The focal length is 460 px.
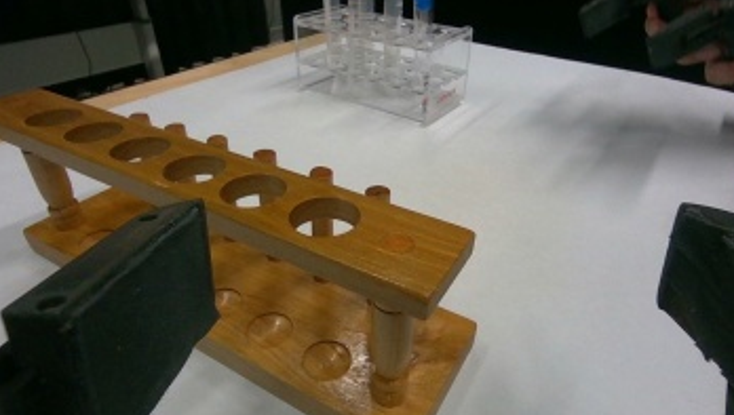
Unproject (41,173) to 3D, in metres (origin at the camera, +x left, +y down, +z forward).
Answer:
(0.164, -0.017, 0.239)

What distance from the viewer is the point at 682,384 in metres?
0.189

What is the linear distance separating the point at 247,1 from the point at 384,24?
93.69 inches

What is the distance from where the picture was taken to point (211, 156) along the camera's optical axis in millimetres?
182

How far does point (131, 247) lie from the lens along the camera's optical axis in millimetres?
73

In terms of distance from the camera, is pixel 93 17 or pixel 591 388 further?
pixel 93 17

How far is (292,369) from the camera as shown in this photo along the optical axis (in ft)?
0.601

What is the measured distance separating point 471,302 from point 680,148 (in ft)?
0.907

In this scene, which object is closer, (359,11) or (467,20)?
(359,11)

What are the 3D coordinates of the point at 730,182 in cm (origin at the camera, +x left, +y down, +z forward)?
(-27.4, -1.9, 32.7)

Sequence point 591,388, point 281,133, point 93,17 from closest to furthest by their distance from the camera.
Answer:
point 591,388, point 281,133, point 93,17

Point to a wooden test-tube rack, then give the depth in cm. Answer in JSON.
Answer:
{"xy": [249, 224], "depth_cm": 14.4}

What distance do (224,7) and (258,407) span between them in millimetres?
2591

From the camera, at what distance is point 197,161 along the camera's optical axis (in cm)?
18.4

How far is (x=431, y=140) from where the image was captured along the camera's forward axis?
0.386 m

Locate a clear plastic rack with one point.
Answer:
[389,60]

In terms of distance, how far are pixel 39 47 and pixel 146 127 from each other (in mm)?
1666

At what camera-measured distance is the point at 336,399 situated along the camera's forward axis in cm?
17.2

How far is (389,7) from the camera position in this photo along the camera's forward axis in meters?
0.414
